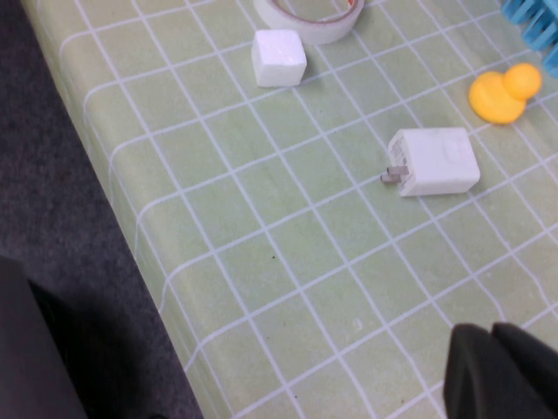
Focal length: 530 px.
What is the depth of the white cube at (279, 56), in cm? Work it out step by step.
Actual size ≈ 4.0 cm
Endpoints: (279, 30), (279, 86)
Size in the image = 86 - 30 = 56 px
Depth = focal length * actual size / size in the image = 530 * 4.0 / 56 = 37.9 cm
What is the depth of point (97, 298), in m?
0.814
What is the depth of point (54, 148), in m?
0.894
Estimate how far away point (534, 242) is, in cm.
39.4
